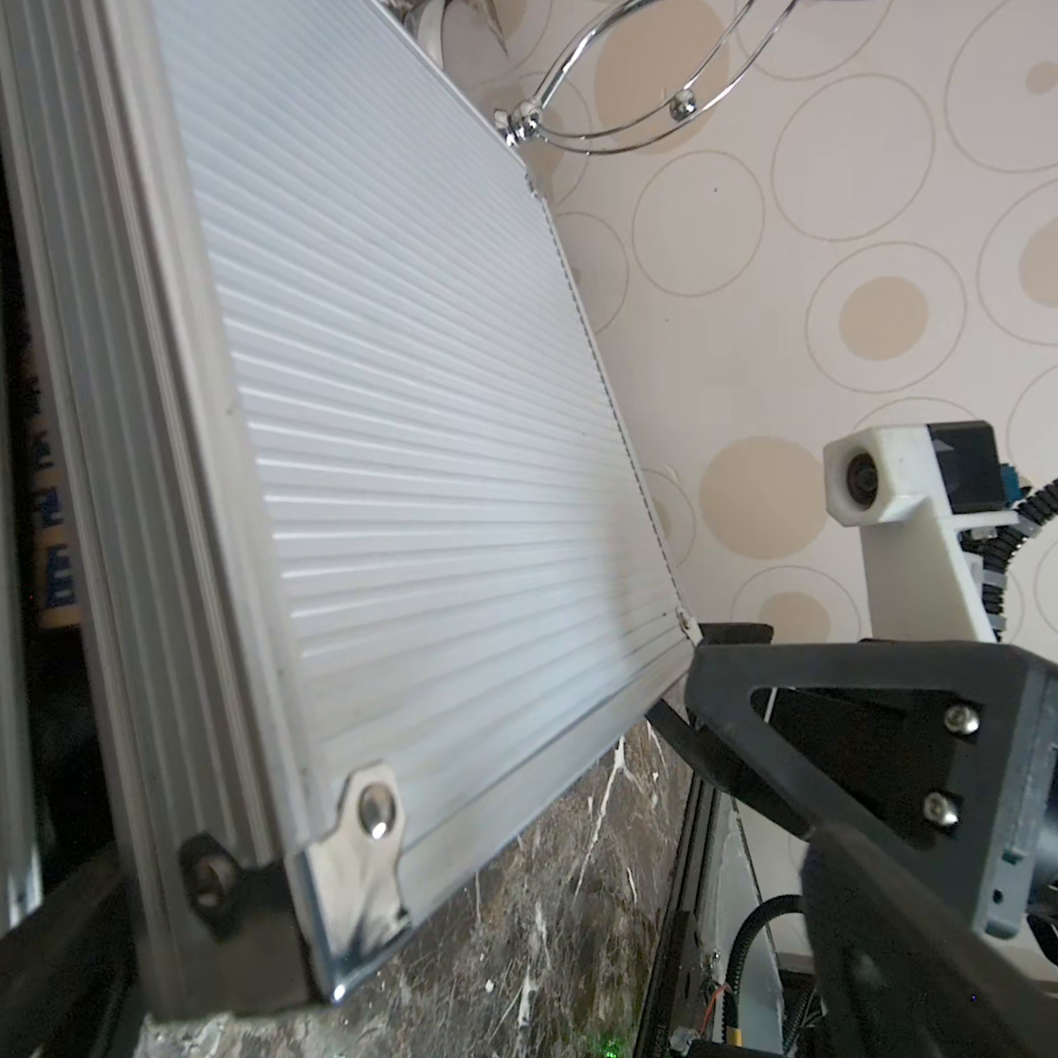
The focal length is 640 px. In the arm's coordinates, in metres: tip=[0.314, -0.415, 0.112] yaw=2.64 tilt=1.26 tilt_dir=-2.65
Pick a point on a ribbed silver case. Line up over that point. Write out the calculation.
Ribbed silver case: at (384, 597)
Where the gripper would land: (436, 859)
Error right in the picture ~ -0.014 m
Error up in the picture ~ 0.036 m
Picture right, in the arm's axes = (cos(yaw), sin(yaw)) = (cos(2.64), sin(2.64)) = (-0.877, 0.481)
Picture up, in the arm's axes = (-sin(yaw), cos(yaw)) = (-0.481, -0.877)
Move = error right * picture right + error up * picture up = -0.014 * (-0.877, 0.481) + 0.036 * (-0.481, -0.877) = (-0.005, -0.038) m
Target = tip + move = (0.314, -0.415) + (-0.005, -0.038) = (0.309, -0.453) m
Distance to move = sqrt((-0.005)**2 + (-0.038)**2) = 0.038 m
Already lined up (within 0.02 m)? 0.038 >= 0.02, so no
